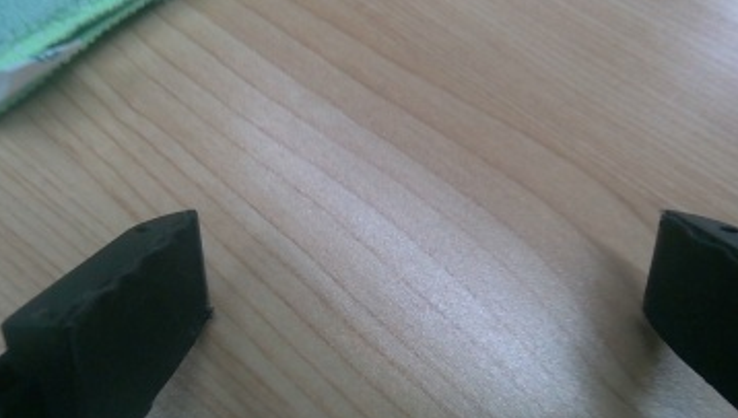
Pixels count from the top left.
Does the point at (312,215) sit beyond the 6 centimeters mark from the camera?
yes
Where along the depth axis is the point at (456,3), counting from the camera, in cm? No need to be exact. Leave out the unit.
13
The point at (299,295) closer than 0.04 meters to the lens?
no
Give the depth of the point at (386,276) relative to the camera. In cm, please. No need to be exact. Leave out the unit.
10
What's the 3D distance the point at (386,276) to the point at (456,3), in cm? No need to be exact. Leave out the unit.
9
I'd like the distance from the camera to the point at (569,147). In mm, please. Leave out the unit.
113
